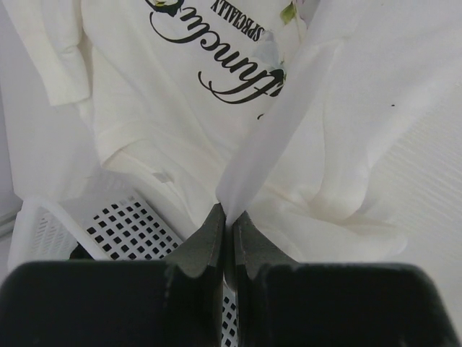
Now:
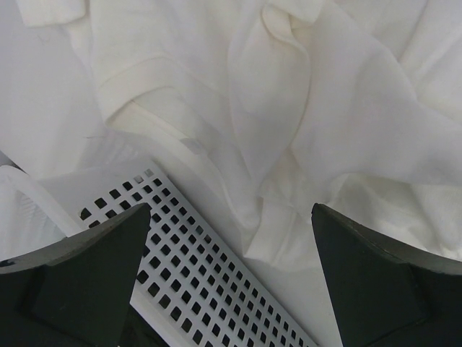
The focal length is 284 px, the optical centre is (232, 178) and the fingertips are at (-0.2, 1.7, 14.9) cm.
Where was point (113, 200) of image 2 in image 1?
[104, 215]
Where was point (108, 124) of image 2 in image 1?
[104, 166]
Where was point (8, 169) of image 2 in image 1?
[37, 195]
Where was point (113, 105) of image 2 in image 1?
[108, 152]
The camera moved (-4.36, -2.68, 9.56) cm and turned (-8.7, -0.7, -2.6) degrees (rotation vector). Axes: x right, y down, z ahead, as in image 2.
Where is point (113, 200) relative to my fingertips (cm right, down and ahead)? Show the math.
Same point in image 1: (104, 215)
Lens distortion: small
With the camera's turn undone = (104, 215) rotated by (8.7, 0.7, 2.6) degrees = (108, 166)
Shift in y = 166 - 200 = -34 px
Pixels from centre = 166 - 178 = -12 px
Depth = (focal length * move down - pixels from centre * move ahead) / shift = (284 * (-2.68) - (-12) * 9.56) / (-34) = (-761.12 - (-114.72)) / (-34) = -646.4 / (-34) = 19.0 cm
Right of the camera = (x - centre x) * depth / focal length = (113 - 232) * 19.0 / 284 = -8.0 cm
Down from the camera = (y - centre y) * depth / focal length = (200 - 178) * 19.0 / 284 = 1.5 cm
From the fingertips = (right, down, depth) - fingertips = (-8.0, 1.5, 19.0) - (-0.2, 1.7, 14.9) = (-7.8, -0.2, 4.1) cm
Between the fingers? no
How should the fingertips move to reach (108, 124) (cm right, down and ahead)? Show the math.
Same point in image 1: (104, 166)
Lens distortion: small
With the camera's turn undone = (104, 166) rotated by (8.7, 0.7, 2.6) degrees = (107, 117)
Shift in y = 117 - 124 = -7 px, too small to triangulate
Estimated depth ≈ 24.4 cm
Right of the camera = (x - centre x) * depth / focal length = (108 - 232) * 24.4 / 284 = -10.7 cm
Down from the camera = (y - centre y) * depth / focal length = (124 - 178) * 24.4 / 284 = -4.6 cm
From the fingertips = (right, down, depth) - fingertips = (-10.7, -4.6, 24.4) - (-0.2, 1.7, 14.9) = (-10.5, -6.3, 9.5) cm
Between the fingers? no
